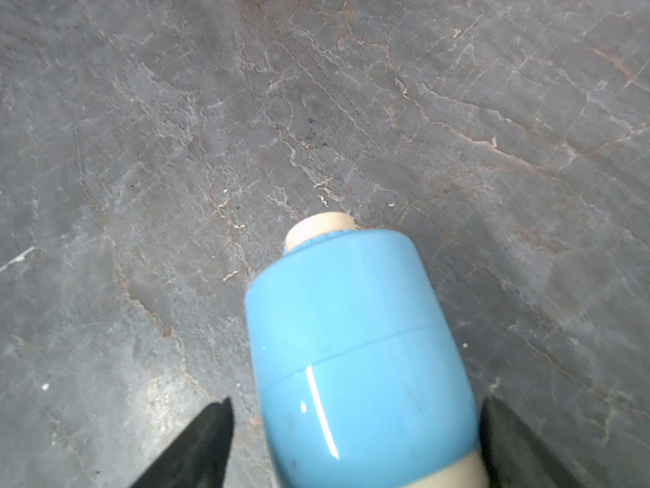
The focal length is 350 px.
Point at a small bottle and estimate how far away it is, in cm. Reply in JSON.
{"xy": [361, 377], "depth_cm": 8.0}
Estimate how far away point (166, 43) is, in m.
0.279
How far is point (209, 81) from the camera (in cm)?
25.3
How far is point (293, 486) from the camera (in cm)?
8.0
